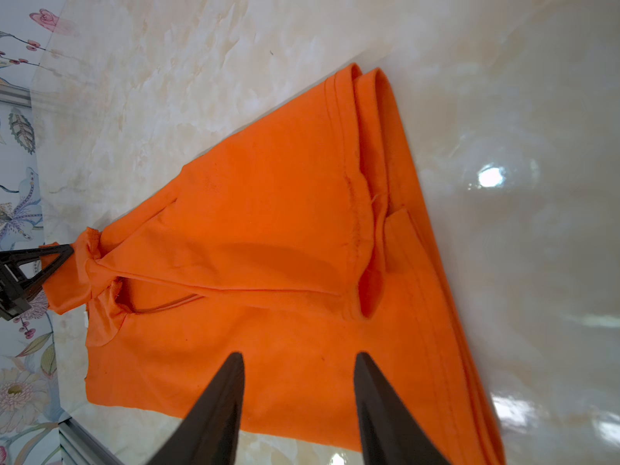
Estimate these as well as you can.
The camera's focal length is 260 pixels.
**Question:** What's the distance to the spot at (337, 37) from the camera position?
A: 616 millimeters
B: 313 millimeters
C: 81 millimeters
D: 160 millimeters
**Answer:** D

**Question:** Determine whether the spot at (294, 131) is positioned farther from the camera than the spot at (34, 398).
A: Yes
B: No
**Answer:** B

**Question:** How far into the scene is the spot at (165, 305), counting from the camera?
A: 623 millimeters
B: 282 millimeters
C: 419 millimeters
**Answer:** B

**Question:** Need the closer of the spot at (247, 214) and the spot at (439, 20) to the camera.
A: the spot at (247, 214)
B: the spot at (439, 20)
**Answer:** B

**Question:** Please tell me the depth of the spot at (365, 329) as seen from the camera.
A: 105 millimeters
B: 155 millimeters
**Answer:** B

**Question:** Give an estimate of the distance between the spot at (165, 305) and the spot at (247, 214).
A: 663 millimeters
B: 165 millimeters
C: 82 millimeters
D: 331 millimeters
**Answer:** B

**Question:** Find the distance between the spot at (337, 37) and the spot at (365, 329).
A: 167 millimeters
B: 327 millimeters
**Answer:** A

